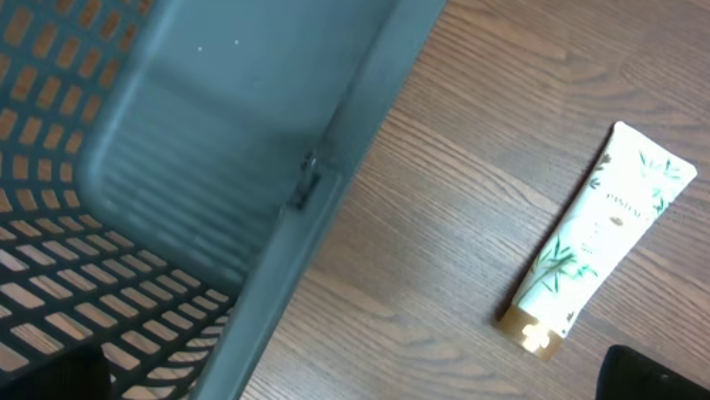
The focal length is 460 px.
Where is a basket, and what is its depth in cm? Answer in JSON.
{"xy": [142, 93], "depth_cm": 46.3}
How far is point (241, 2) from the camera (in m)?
0.454
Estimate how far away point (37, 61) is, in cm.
35.8
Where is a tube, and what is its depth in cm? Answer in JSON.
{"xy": [639, 177], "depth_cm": 39.0}
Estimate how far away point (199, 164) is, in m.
0.454
